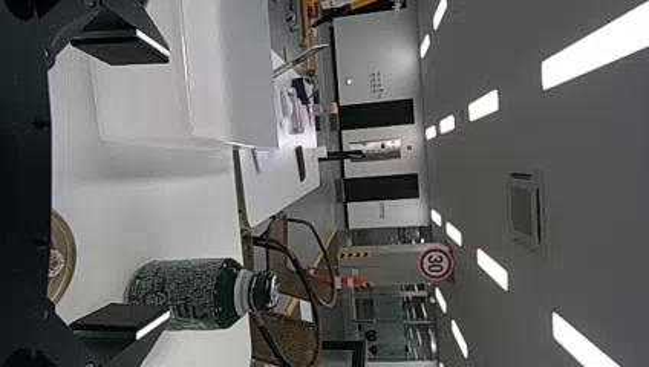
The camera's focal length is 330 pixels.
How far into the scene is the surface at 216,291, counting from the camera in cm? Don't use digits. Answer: Thirty centimetres.
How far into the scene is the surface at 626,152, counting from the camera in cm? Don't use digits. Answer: Two hundred nine centimetres.
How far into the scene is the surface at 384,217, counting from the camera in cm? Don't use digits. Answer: Eight hundred eighteen centimetres.
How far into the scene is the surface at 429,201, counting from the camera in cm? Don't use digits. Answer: Eight hundred eleven centimetres.
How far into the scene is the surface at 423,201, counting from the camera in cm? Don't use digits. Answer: Eight hundred eighteen centimetres.
